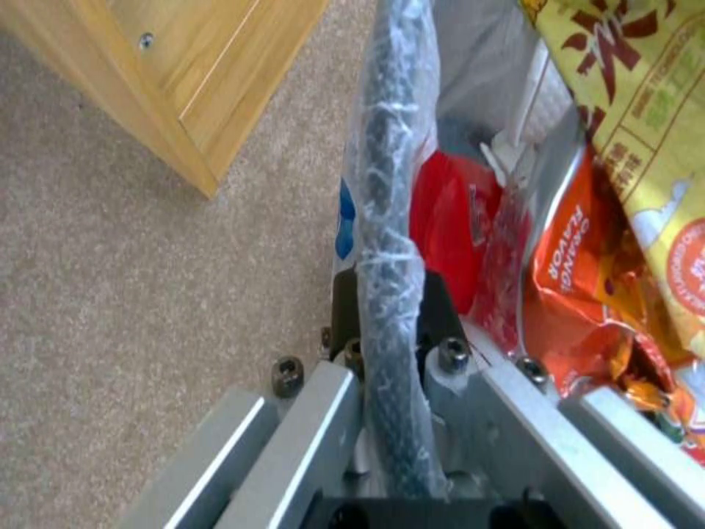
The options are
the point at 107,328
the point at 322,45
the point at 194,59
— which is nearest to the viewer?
the point at 194,59

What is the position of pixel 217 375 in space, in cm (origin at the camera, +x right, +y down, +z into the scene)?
(-13.3, 7.8, 34.9)

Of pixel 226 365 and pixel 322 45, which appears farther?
pixel 322 45

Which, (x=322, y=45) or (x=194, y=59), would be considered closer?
(x=194, y=59)

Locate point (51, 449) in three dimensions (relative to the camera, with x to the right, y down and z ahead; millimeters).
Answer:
(-285, 128, 334)

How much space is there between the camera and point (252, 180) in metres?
0.40

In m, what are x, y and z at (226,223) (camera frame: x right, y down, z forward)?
(-0.136, -0.036, 0.387)

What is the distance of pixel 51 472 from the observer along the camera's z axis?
0.33m

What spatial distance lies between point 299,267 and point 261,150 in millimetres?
114

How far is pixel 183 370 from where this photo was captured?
1.150 ft

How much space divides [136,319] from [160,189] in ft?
0.36

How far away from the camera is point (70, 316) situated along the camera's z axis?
14.33 inches

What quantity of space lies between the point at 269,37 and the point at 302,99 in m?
0.06

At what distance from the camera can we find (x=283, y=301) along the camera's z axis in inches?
14.42

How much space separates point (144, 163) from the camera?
0.40 meters

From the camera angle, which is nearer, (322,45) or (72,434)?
(72,434)

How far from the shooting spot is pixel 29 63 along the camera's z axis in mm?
436

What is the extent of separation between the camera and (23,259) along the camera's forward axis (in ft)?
1.24

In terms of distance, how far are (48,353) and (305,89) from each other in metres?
0.34

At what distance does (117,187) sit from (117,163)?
0.02 m

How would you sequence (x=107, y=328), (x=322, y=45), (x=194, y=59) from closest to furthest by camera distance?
(x=194, y=59)
(x=107, y=328)
(x=322, y=45)

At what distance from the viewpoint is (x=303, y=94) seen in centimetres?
41.7

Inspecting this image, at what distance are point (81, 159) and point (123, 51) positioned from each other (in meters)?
0.22
